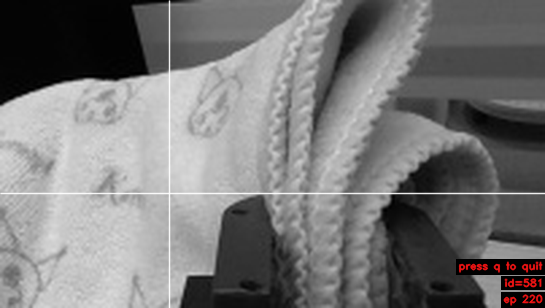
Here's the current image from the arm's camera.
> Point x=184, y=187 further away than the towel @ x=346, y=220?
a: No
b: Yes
b: Yes
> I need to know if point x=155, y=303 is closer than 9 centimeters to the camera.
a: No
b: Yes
a: No
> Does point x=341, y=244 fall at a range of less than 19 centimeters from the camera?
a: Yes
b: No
a: Yes
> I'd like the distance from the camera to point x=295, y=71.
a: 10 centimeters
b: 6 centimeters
a: 10 centimeters
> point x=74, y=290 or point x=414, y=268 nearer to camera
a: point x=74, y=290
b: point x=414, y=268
b: point x=414, y=268
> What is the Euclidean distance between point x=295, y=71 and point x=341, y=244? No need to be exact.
3 centimeters
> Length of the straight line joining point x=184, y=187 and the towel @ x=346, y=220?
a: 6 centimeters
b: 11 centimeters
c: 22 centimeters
a: 6 centimeters
